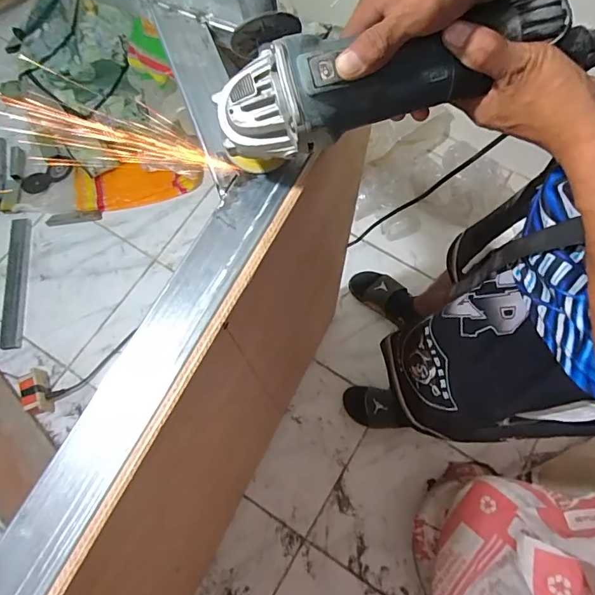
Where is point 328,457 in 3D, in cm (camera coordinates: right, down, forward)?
(7.9, 40.9, 110.4)

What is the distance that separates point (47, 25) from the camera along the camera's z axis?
126.9cm

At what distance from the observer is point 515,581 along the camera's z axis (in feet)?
2.63

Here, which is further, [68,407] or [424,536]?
[68,407]

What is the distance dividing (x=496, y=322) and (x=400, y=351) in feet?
0.72

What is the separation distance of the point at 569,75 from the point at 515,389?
0.28 m

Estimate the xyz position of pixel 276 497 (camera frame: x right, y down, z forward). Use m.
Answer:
(-0.051, 0.497, 1.072)

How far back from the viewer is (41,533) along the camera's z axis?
294 mm

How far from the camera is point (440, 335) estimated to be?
0.54 meters

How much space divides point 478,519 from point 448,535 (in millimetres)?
68

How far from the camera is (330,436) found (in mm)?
1118

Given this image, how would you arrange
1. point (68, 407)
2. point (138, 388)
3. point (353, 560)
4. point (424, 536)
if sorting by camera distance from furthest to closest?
point (68, 407), point (353, 560), point (424, 536), point (138, 388)

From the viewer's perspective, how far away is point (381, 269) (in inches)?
49.05

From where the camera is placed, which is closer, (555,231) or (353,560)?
(555,231)

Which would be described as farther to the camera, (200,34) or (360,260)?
(360,260)

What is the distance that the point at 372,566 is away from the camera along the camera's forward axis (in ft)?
3.35

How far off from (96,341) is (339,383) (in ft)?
2.19

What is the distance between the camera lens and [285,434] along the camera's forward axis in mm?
1117

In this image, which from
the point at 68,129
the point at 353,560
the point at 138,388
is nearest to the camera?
the point at 138,388

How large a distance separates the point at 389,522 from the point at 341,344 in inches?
17.96

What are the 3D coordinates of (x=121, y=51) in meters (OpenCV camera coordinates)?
(-0.507, -0.708, 1.252)

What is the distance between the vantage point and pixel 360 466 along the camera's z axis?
1.10 metres

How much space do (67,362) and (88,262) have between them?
11.42 inches
